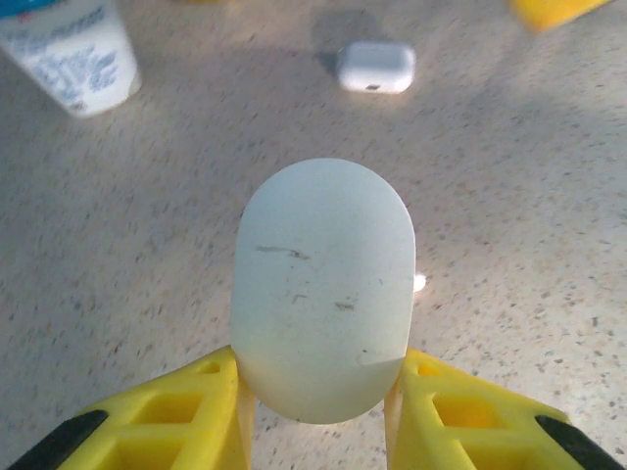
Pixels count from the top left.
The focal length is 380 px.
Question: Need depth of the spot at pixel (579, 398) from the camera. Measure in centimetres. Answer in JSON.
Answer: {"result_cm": 19.8}

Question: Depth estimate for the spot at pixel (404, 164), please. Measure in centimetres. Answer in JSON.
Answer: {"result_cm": 26.7}

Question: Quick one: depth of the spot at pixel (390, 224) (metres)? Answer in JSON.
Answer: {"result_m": 0.083}

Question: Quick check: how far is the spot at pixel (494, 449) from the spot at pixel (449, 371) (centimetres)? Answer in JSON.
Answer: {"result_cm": 2.3}

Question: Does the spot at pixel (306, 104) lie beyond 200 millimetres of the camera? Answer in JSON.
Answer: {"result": true}

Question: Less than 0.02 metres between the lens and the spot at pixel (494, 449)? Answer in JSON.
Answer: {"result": false}

